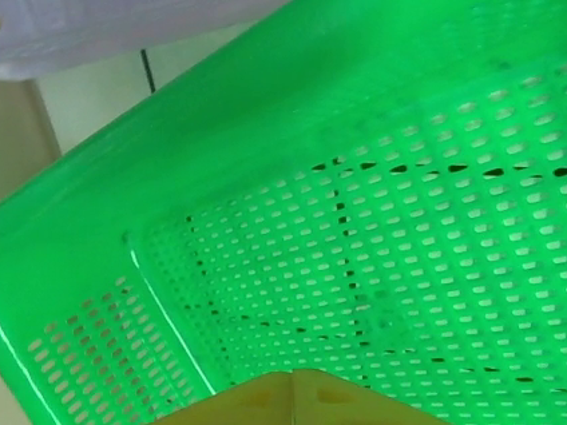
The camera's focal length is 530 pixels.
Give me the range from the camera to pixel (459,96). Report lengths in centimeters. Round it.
19 cm.
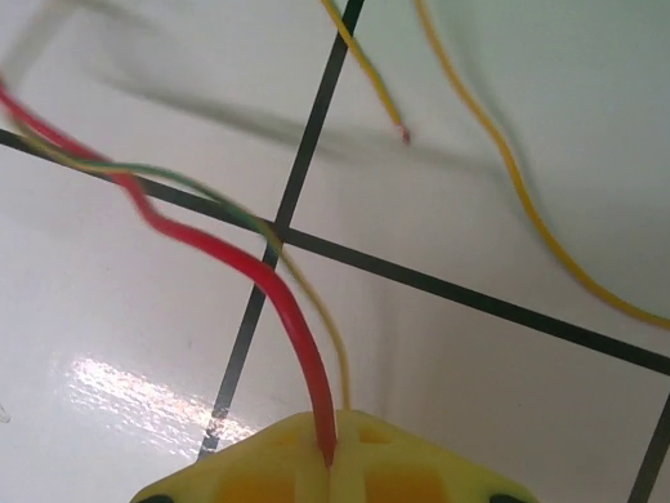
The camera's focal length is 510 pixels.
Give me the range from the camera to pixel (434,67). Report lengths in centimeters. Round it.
12 cm.
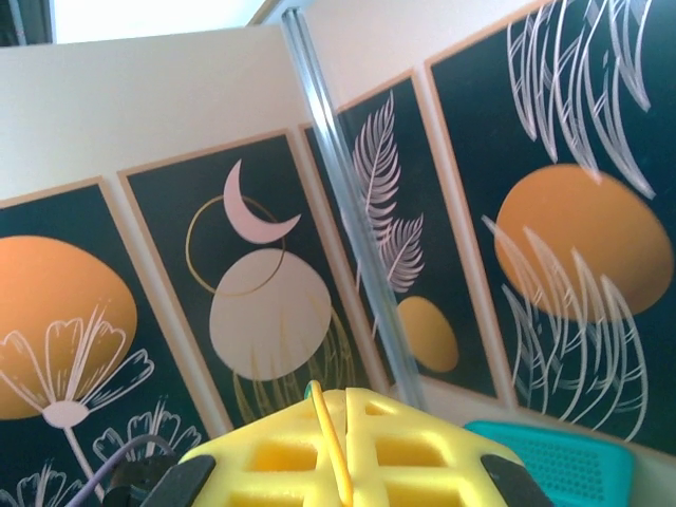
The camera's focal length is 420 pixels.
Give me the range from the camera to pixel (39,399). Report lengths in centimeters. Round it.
61 cm.
